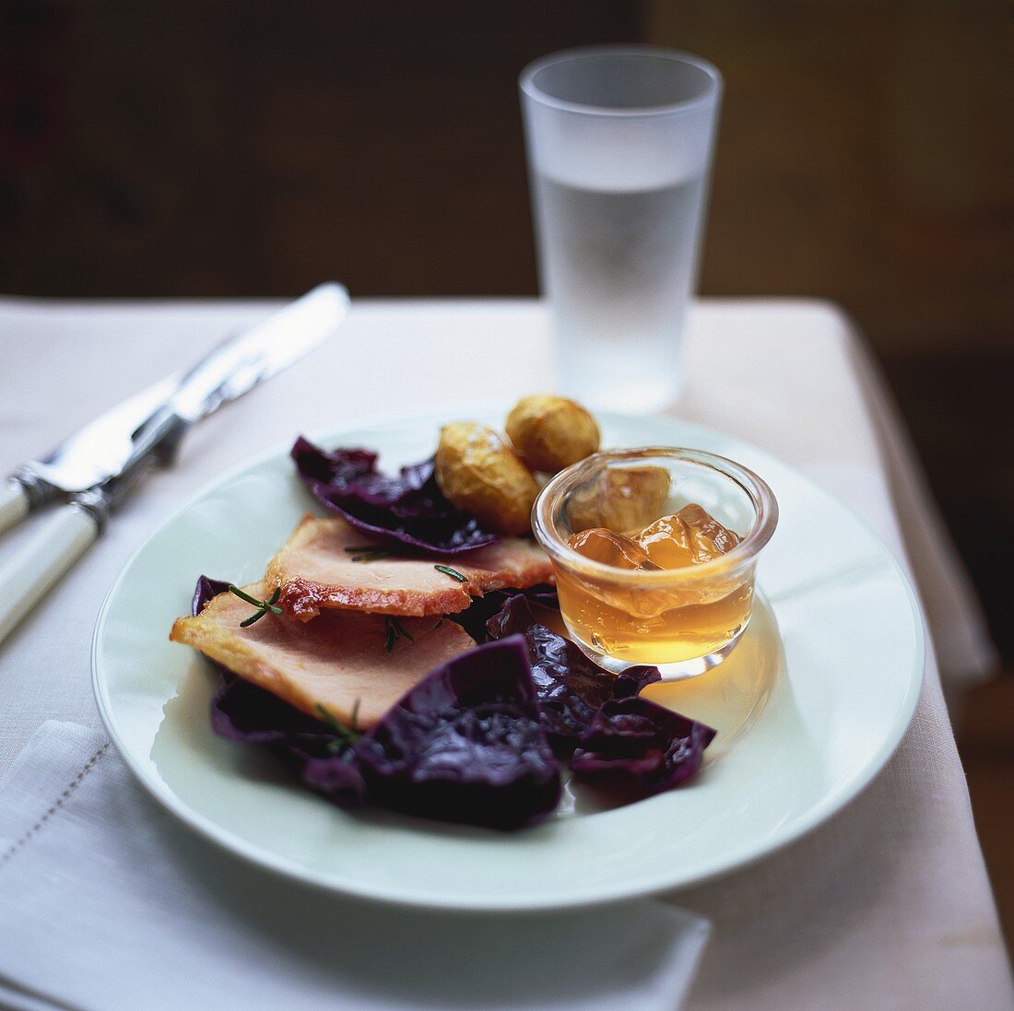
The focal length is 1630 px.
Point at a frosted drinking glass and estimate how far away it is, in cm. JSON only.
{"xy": [619, 213], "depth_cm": 64.3}
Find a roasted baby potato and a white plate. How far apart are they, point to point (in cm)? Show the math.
Roasted baby potato: pixel (485, 476), depth ≈ 57.1 cm
White plate: pixel (586, 855), depth ≈ 44.4 cm
Offset in the image plane ≈ 10.9 cm
Depth offset = 57.1 - 44.4 = 12.7 cm
Total distance = sqrt(offset in the image plane^2 + depth offset^2) = sqrt(10.9^2 + 12.7^2) = 16.7 cm
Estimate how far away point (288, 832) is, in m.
0.448
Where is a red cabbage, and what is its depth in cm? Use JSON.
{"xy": [389, 501], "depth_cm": 58.8}
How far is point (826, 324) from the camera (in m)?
0.761
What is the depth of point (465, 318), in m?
0.777
